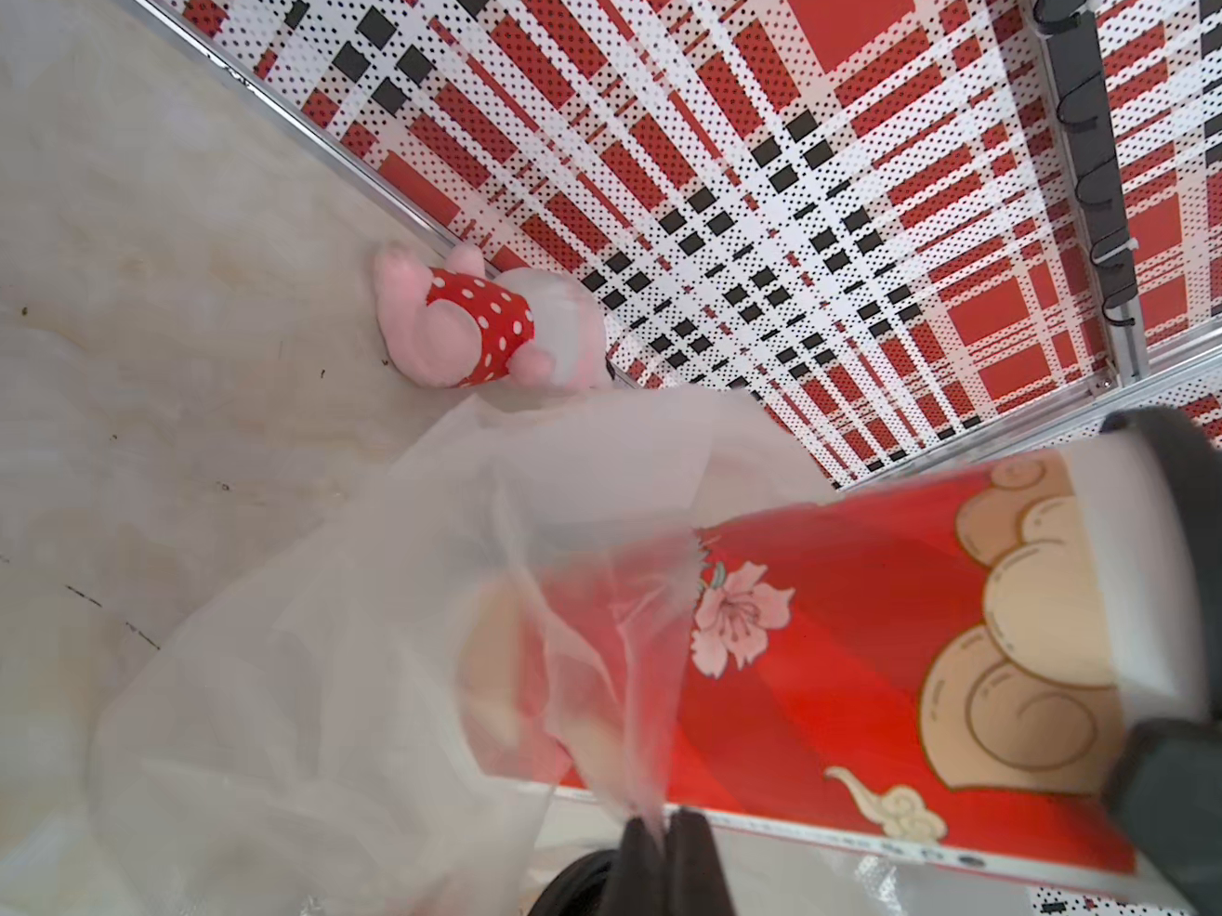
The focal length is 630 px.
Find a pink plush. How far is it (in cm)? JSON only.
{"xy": [469, 328], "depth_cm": 38.3}
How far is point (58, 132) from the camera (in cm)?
30.4
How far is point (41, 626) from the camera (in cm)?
23.4
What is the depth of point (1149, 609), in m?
0.095
